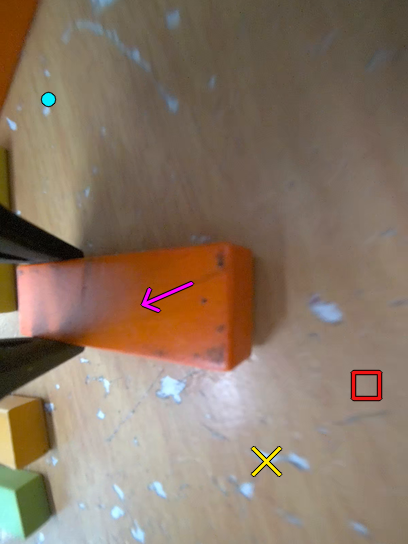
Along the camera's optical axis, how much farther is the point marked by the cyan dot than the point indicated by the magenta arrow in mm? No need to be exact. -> I'd say 47mm.
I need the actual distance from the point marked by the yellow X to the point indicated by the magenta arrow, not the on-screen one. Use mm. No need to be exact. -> Around 55mm.
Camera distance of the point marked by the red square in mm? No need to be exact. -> About 50mm from the camera.
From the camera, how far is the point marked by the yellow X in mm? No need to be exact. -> Close to 59mm.
